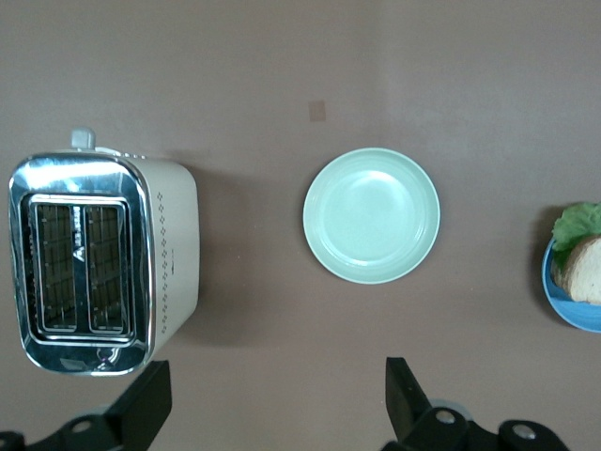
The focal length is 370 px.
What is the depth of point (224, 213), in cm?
55.8
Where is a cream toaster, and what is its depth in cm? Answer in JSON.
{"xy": [104, 264], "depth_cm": 41.0}
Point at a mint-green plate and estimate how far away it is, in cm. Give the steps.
Location: (373, 214)
Opposite edges: (302, 216), (439, 216)
Apparent size = 439 − 302 = 137 px
Actual size ≈ 20.0 cm
Depth = focal length × actual size ÷ apparent size = 370 × 20.0 ÷ 137 = 54.0 cm
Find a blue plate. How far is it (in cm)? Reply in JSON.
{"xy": [563, 304], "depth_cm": 55.3}
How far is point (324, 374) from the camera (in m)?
0.589
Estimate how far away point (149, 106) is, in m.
0.539
